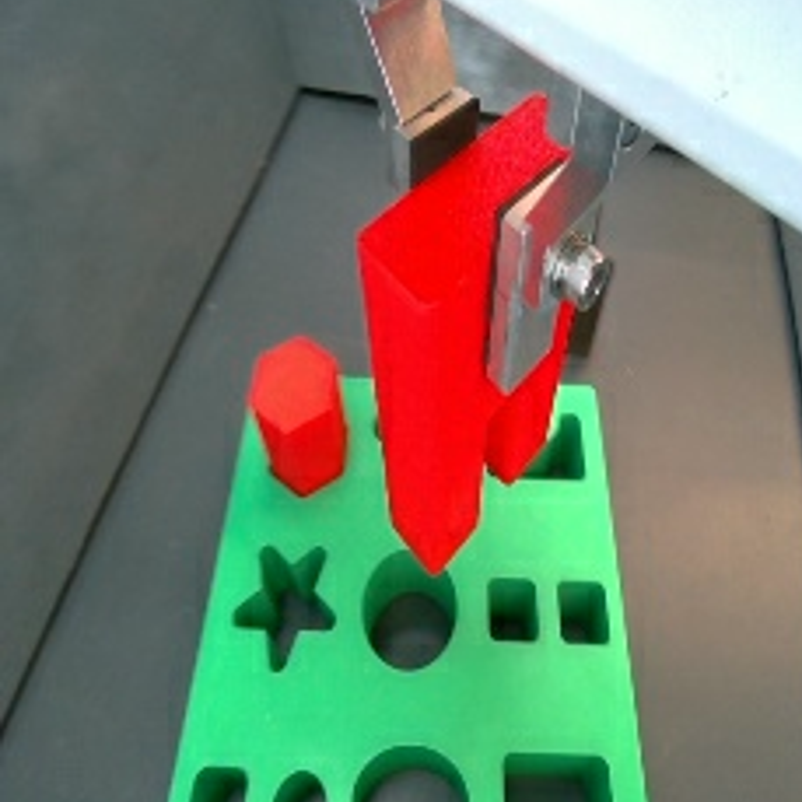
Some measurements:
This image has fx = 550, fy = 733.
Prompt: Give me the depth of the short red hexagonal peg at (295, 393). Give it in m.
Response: 0.300 metres.

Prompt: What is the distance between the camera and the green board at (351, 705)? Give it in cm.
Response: I'd say 27.9 centimetres.

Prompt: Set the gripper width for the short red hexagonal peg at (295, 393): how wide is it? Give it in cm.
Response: 4.7 centimetres or so.

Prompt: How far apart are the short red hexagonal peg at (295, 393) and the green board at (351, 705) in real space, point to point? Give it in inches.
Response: 5.0 inches or so.

